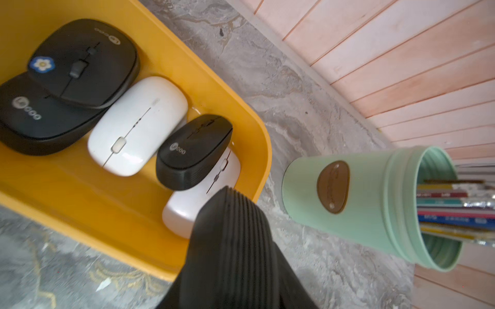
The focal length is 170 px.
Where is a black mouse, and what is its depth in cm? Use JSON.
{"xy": [83, 65], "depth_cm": 14.1}
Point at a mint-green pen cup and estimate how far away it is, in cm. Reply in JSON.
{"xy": [375, 220], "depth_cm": 16.7}
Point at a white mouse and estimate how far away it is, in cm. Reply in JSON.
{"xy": [129, 133], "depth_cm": 16.2}
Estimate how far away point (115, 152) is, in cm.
15.8
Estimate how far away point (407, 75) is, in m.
0.32
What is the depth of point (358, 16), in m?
0.26
